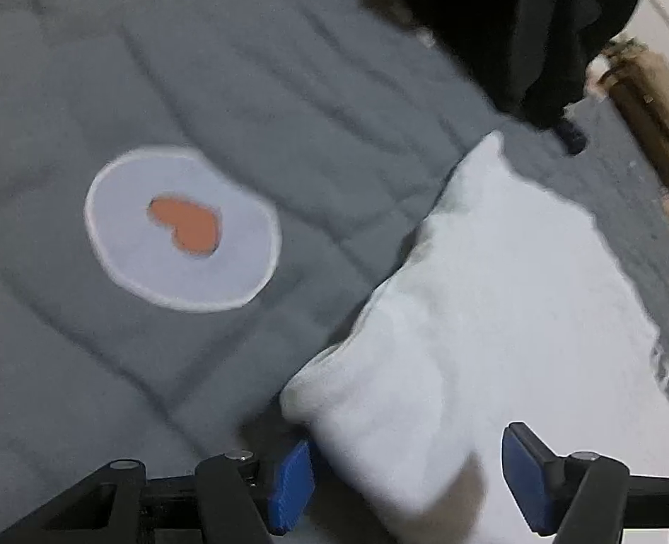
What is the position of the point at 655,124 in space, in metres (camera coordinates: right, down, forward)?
(0.838, -0.410, 1.185)

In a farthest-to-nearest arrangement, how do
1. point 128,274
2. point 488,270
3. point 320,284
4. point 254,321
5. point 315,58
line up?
point 315,58
point 488,270
point 320,284
point 254,321
point 128,274

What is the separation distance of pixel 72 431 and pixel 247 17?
22.9 cm

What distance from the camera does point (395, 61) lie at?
36.5 cm

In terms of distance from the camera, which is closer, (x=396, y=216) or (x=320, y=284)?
(x=320, y=284)

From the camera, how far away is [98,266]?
14.6 cm

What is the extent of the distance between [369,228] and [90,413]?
154mm

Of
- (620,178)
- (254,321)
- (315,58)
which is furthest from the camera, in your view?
(620,178)

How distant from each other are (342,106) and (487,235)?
0.106m

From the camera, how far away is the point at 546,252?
0.935ft

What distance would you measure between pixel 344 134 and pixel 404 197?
0.046 meters

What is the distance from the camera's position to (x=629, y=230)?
0.662 metres

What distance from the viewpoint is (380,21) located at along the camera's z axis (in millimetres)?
387

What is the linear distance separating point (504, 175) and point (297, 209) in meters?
0.176

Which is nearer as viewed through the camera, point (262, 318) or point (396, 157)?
point (262, 318)

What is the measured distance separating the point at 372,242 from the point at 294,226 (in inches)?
1.76

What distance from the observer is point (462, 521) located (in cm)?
14.4

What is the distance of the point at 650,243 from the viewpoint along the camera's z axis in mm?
746

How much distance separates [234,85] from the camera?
22.9 centimetres

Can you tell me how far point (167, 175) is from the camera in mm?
179

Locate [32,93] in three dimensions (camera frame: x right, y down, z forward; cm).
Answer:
(-10.6, -6.2, 15.4)

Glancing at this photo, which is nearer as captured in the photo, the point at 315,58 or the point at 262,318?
the point at 262,318

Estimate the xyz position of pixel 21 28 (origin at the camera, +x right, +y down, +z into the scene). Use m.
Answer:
(-0.123, -0.092, 0.160)
